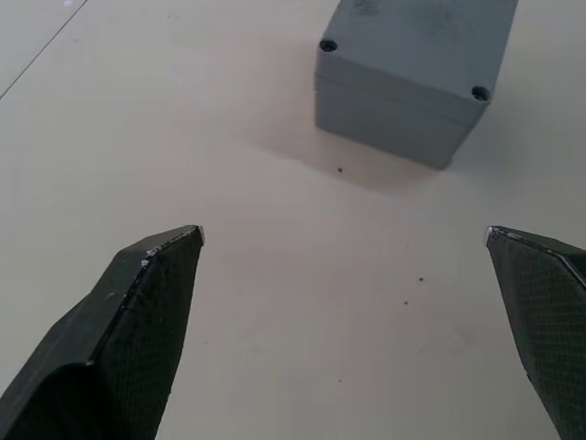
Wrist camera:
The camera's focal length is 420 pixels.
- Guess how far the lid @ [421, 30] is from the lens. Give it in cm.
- 18.0 centimetres
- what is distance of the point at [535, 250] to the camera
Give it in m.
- 0.080 metres
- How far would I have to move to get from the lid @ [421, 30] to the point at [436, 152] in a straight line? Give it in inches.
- 2.3 inches
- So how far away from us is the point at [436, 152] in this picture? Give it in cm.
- 20.4 centimetres
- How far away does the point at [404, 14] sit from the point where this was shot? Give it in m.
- 0.184 metres
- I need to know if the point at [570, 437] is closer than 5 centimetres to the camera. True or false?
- False
